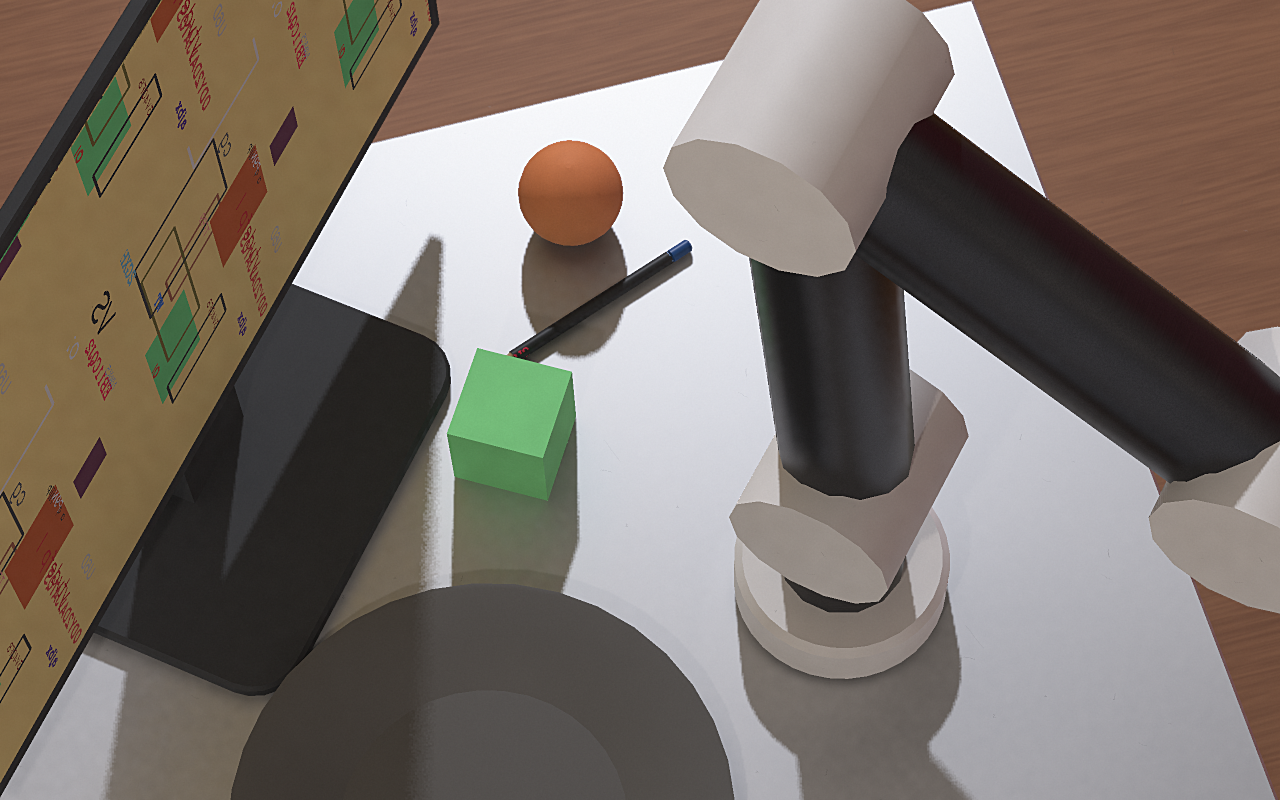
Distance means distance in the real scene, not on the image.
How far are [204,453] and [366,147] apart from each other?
182mm

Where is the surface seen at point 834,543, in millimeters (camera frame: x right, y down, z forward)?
(90, 66, 1411)

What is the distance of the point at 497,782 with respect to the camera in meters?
1.518

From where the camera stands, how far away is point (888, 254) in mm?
1197

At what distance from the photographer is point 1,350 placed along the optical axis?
4.132ft

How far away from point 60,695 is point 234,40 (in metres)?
0.374

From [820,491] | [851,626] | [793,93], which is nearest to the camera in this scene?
[793,93]

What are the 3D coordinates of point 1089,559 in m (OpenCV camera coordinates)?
(0.231, 0.082, 1.570)

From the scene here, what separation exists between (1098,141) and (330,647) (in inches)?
47.51

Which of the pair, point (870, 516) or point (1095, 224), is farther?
point (1095, 224)

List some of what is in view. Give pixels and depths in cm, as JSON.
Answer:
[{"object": "monitor", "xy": [198, 350], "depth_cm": 147.7}, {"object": "ball", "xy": [570, 193], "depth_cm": 161.4}]

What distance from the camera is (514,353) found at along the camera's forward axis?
1623 millimetres

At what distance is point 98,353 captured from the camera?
4.460 feet

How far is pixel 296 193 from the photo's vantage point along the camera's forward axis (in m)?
1.526

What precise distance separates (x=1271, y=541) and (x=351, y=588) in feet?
1.720

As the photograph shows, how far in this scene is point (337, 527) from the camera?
5.173 ft

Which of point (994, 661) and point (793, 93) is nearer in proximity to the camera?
point (793, 93)

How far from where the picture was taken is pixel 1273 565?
125.9cm
